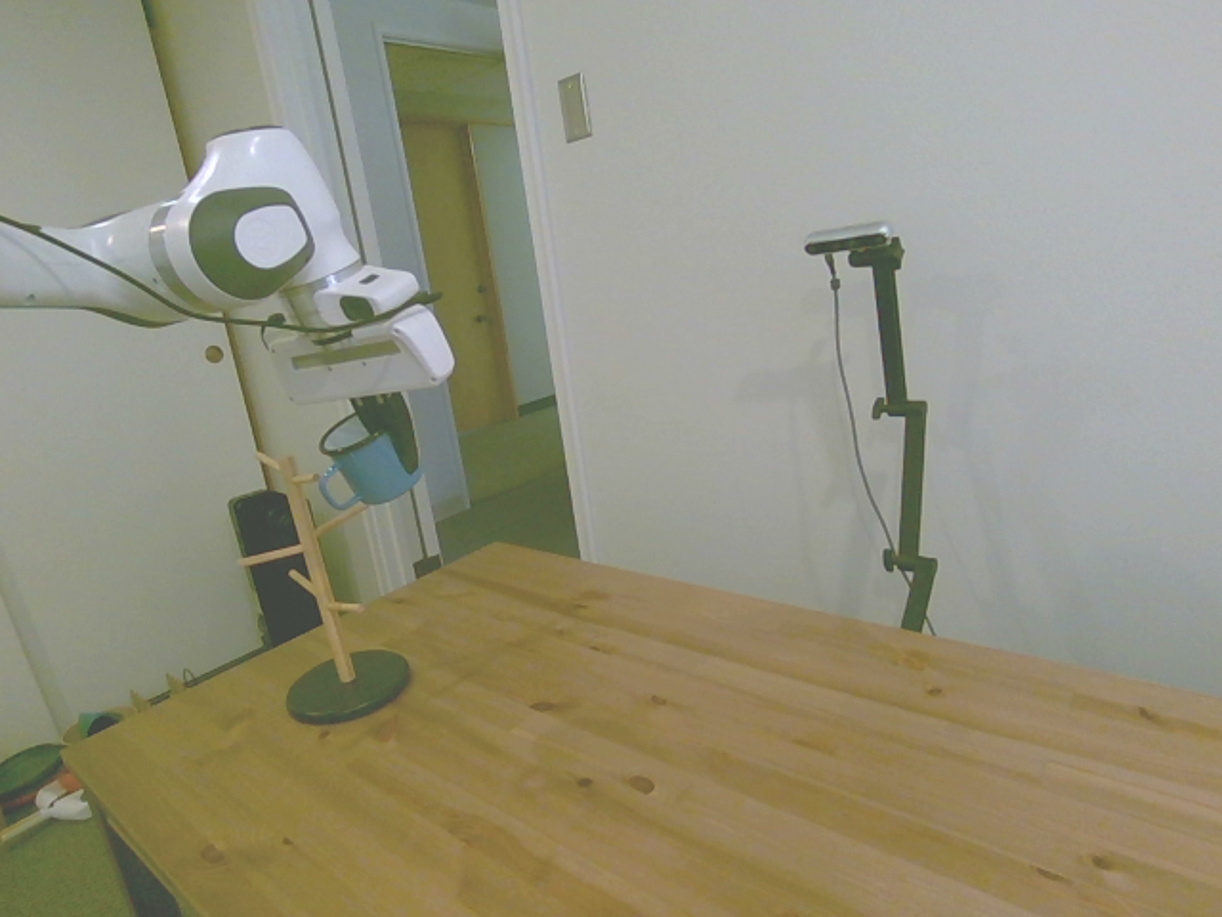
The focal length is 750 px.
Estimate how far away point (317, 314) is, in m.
0.686
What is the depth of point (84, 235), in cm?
60.6
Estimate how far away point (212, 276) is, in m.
0.579
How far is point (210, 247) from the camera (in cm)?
57.1
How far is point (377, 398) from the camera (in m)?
0.761
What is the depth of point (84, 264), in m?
0.600
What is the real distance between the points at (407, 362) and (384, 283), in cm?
7.4
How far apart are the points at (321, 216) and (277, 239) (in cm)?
6.8
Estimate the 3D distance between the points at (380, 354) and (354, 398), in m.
0.078
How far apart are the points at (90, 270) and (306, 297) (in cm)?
16.1
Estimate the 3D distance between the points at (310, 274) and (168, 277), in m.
0.115
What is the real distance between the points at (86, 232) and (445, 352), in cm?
30.0
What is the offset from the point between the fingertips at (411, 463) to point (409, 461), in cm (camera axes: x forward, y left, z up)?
-1.6, -0.2, 0.2
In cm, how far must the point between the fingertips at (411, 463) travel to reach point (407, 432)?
4.0
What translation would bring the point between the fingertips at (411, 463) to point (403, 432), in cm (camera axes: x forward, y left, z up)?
-3.0, 0.0, 3.2
